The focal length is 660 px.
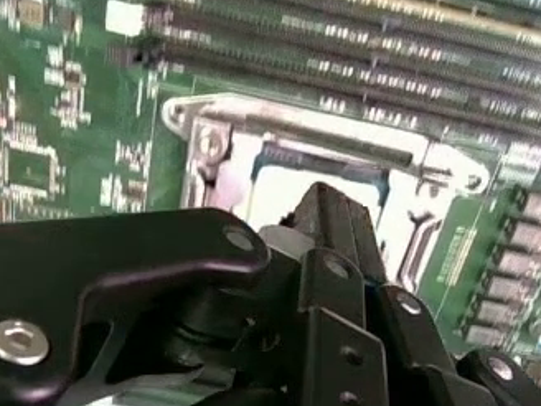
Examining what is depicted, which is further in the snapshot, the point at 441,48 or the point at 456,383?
the point at 441,48

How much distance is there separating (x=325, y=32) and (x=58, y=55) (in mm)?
80

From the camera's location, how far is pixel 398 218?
21.0cm

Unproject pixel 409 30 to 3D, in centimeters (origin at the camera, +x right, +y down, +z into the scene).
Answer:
(3.9, -4.8, 18.7)

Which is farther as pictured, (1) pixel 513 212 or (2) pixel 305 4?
(1) pixel 513 212

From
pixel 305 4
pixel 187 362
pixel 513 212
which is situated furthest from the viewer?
pixel 513 212

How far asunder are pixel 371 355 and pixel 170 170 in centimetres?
13.1

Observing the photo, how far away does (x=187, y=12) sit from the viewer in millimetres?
189

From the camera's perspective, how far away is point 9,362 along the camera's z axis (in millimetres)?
70

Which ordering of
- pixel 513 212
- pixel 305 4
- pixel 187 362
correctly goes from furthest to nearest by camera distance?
pixel 513 212 → pixel 305 4 → pixel 187 362

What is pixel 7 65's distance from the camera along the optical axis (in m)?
0.203

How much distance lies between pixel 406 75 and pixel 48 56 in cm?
10.6

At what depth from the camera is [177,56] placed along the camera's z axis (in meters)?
0.195

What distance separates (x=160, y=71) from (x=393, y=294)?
0.354 ft

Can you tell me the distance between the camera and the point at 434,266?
0.730ft

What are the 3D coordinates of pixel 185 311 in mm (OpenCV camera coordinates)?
(-14, 18, 108)

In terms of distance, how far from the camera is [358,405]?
0.273 feet

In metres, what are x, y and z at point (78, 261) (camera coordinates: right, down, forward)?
(-0.027, 0.008, 0.090)

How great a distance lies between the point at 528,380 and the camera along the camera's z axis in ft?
0.396

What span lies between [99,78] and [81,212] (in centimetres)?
4.7

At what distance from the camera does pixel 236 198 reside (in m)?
0.209

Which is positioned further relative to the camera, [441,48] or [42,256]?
[441,48]

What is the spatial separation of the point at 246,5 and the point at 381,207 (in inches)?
2.87
